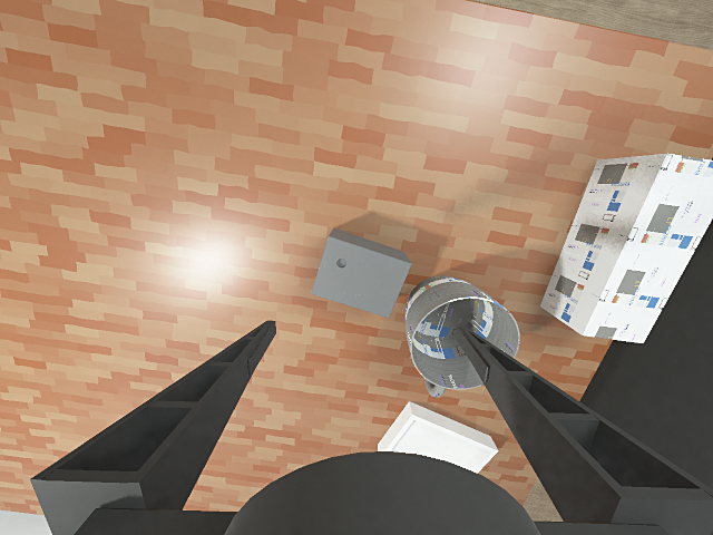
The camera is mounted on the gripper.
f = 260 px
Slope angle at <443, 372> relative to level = 87°
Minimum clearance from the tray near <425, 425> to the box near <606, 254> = 0.18 m
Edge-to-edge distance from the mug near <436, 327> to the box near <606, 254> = 0.06 m
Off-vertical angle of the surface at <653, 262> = 90°
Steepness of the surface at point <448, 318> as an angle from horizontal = 0°
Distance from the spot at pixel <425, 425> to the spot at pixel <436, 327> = 0.14 m
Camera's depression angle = 72°
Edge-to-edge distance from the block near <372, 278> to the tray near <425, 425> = 0.14 m
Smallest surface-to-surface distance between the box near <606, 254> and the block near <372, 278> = 0.16 m
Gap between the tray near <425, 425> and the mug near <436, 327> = 0.06 m
